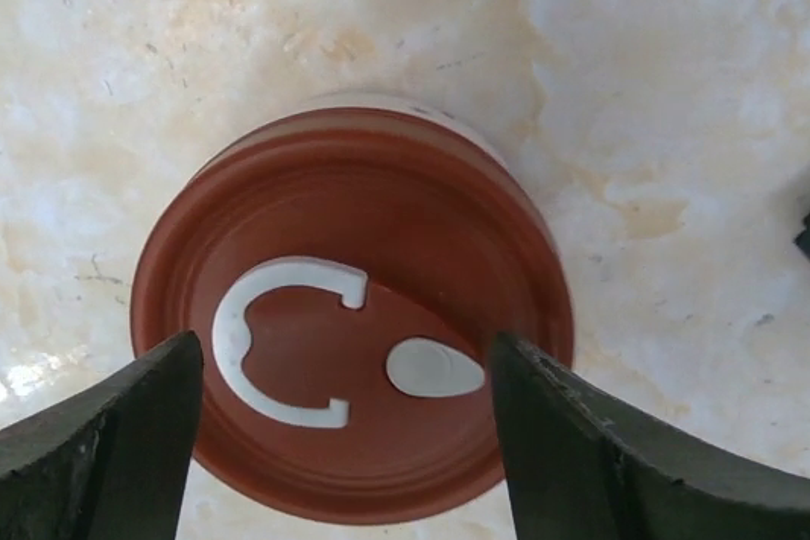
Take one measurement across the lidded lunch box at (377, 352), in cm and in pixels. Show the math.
Actual size ≈ 11.3 cm
Opposite edges: (249, 134), (466, 502)
Apparent size = sqrt((466 - 249)^2 + (502 - 134)^2) = 427 px
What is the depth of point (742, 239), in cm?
21.7
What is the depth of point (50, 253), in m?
0.236
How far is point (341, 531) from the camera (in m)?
0.276
